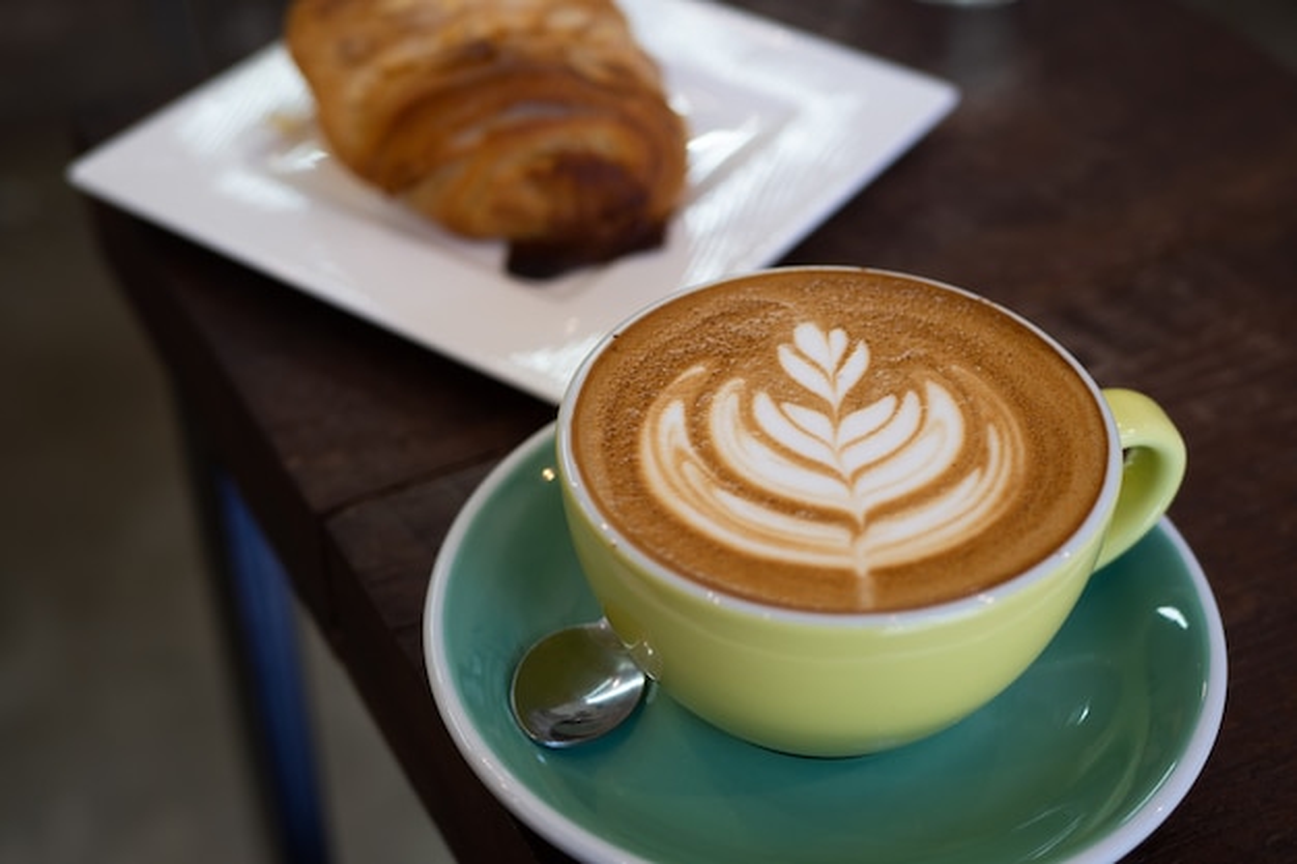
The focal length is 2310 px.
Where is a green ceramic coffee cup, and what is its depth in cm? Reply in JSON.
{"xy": [850, 647], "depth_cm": 42.3}
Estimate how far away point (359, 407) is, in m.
0.601
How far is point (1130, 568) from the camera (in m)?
0.491
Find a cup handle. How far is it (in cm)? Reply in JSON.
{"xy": [1142, 469], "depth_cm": 48.0}
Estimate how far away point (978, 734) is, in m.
0.467
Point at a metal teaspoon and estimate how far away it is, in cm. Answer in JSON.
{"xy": [574, 686], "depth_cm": 46.9}
